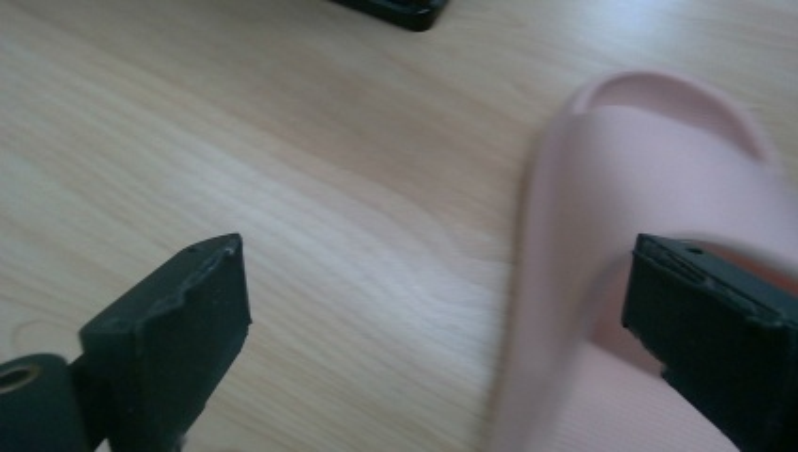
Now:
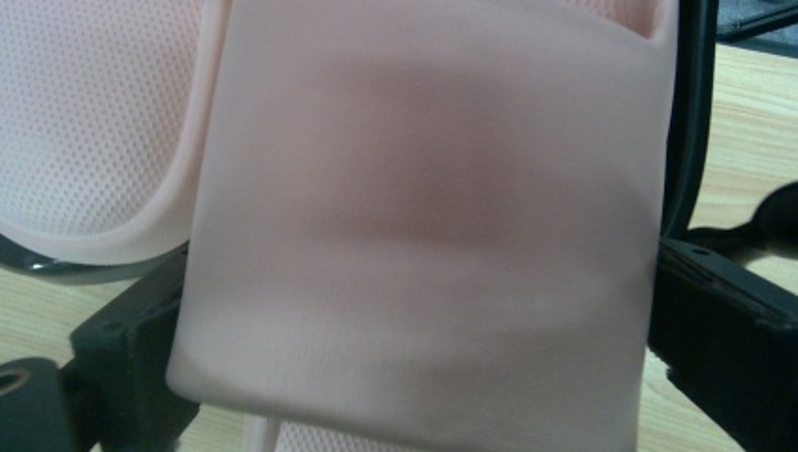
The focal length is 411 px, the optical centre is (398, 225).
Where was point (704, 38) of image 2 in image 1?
out of view
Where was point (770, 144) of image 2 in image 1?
out of view
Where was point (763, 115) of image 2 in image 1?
out of view
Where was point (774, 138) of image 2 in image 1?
out of view
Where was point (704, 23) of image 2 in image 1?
out of view
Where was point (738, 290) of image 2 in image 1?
on the gripper
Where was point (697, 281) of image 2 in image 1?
on the gripper
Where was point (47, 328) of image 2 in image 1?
out of view
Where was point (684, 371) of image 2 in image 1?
on the gripper
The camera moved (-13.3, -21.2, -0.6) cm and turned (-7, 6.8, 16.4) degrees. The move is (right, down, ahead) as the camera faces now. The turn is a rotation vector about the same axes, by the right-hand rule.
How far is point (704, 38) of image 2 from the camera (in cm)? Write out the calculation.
In image 1: out of view, so can't triangulate
Estimated depth: about 13.0 cm
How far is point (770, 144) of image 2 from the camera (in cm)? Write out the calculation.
In image 1: out of view, so can't triangulate
Estimated depth: about 28.9 cm
